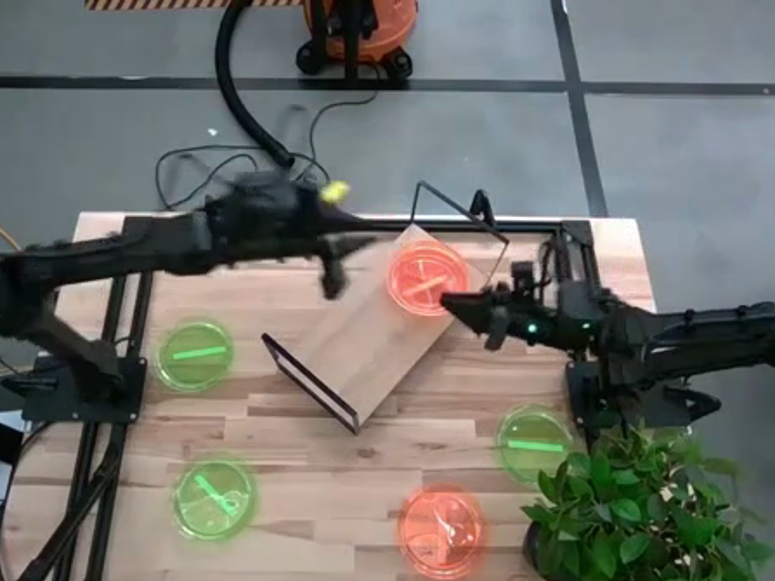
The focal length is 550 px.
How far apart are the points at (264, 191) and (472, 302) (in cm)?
33.5
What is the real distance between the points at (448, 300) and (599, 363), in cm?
32.7
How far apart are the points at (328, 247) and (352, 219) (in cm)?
7.1
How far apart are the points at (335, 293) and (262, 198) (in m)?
0.17
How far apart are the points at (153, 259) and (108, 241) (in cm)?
5.7
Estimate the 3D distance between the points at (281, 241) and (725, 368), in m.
0.68
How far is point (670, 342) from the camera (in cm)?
75.2
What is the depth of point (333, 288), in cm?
72.1
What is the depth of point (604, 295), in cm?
70.8
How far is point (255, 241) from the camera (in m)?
0.71
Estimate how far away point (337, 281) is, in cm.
71.5
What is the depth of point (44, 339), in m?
0.77
